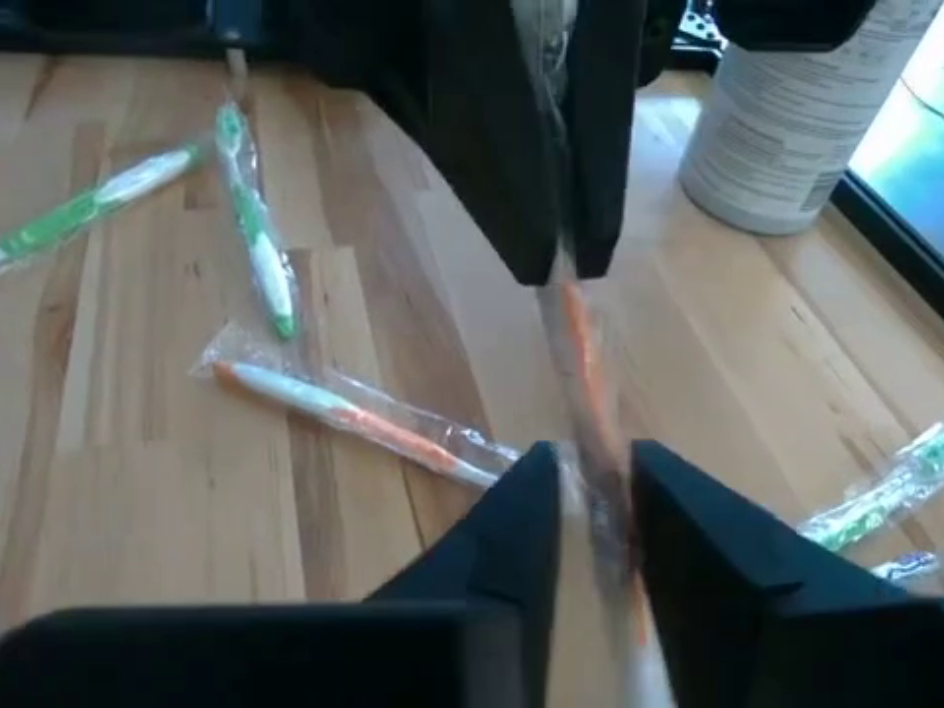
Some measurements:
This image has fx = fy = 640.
> Tallying items from right to left across the image, does the toothbrush at pixel 32,238 get tallied before the wrapper at pixel 937,455?
no
> In standard image coordinates, is the x value of the wrapper at pixel 937,455 greater than half the image width?
yes
